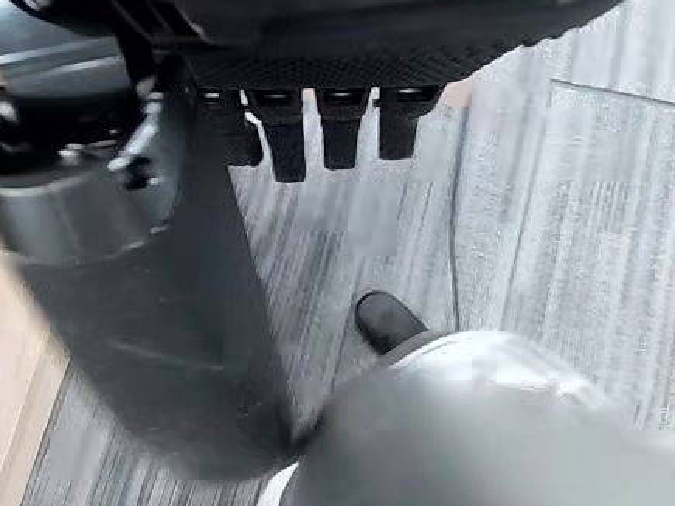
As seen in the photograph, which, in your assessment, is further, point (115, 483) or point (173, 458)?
point (115, 483)

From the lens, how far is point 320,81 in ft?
0.226

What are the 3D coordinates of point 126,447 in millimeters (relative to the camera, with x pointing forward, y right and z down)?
(583, -264, 242)

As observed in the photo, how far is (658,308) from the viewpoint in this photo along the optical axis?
610mm

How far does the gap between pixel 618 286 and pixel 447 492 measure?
0.627m

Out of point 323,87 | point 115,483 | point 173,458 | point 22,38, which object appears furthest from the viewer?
point 115,483

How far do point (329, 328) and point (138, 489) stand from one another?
30.4 cm

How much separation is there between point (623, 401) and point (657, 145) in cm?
32.3

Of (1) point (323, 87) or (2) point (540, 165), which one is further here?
(2) point (540, 165)

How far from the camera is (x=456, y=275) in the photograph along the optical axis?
0.612m

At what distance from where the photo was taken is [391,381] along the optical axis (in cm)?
13.6

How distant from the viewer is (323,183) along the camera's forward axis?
2.043 ft

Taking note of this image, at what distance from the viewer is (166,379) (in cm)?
7.8

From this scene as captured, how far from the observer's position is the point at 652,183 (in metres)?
0.627

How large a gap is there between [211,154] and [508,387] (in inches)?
3.06

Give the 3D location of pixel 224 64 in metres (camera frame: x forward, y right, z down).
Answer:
(0.061, -0.015, -0.026)

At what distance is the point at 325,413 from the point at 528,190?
552 mm

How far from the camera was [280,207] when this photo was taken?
0.620 metres

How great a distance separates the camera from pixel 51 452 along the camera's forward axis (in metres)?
0.579

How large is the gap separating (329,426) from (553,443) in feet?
0.203

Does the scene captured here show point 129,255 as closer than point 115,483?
Yes

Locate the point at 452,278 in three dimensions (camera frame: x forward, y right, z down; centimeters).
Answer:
(61.1, 14.4, 3.1)

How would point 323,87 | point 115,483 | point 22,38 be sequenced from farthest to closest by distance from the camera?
point 115,483, point 323,87, point 22,38
